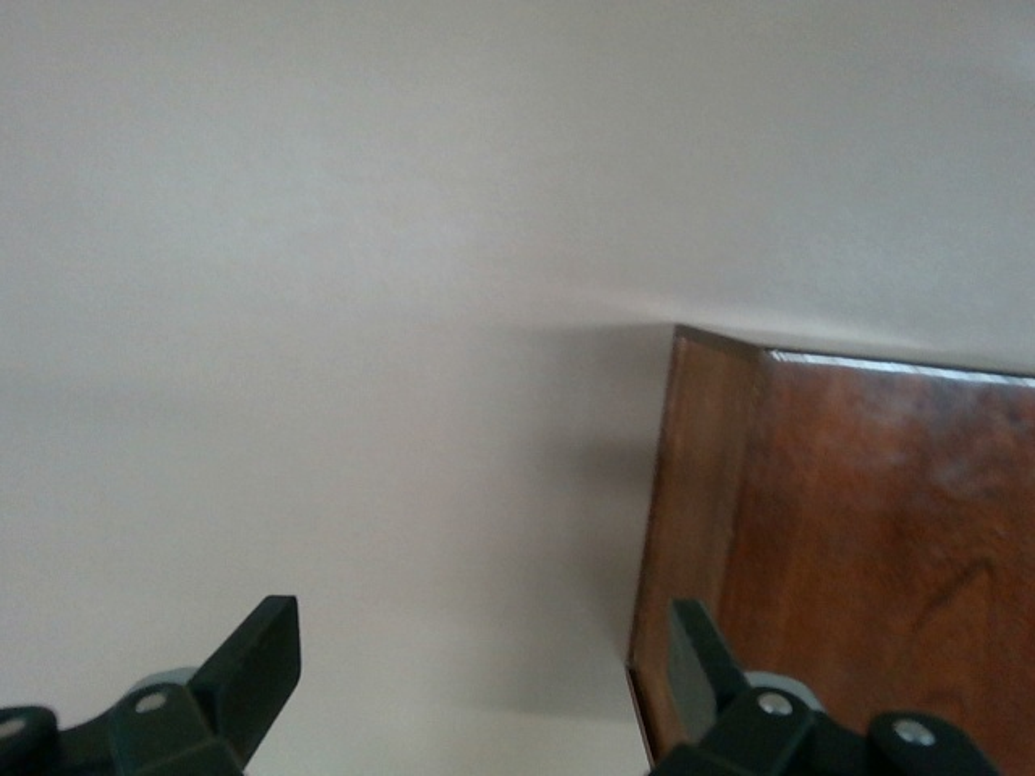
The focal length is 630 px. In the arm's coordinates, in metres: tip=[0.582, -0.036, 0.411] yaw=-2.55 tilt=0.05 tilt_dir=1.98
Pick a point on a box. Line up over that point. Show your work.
Box: pixel (857, 550)
Going straight down, the gripper lands at: (515, 400)
Gap right in the image ≈ 0.212 m
Gap up in the image ≈ -0.065 m
Image right, in the arm's axes = (cos(yaw), sin(yaw)) = (cos(-2.55), sin(-2.55)) = (-0.830, -0.558)
Image up, in the arm's axes = (-sin(yaw), cos(yaw)) = (0.558, -0.830)
Move = gap right × image right + gap up × image up = 0.212 × (-0.830, -0.558) + (-0.065) × (0.558, -0.830) = (-0.212, -0.064) m
Target = tip + move = (0.582, -0.036) + (-0.212, -0.064) = (0.370, -0.100) m
Distance to move = √((-0.212)² + (-0.064)²) = 0.221 m
Lined up before moving (within 0.02 m)? 0.221 ≥ 0.02, so no
